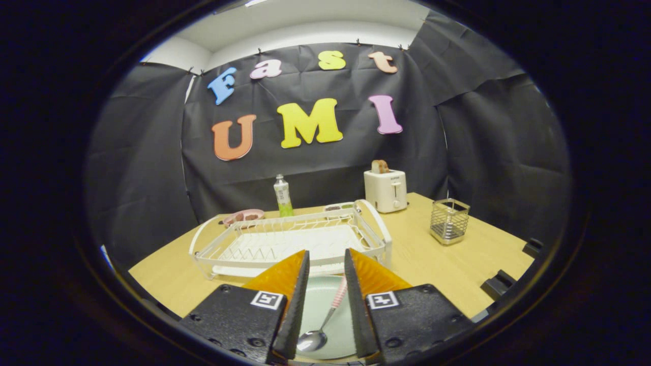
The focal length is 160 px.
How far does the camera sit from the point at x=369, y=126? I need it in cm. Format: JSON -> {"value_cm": 87.3}
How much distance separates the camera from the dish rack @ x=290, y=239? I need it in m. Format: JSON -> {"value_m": 0.473}
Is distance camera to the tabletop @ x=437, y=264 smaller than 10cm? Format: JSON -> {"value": false}
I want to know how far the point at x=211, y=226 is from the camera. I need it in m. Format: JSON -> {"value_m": 0.664}
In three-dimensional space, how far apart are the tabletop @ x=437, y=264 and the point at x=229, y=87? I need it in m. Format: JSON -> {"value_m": 1.449}
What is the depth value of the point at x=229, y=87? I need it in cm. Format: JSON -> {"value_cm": 76.3}
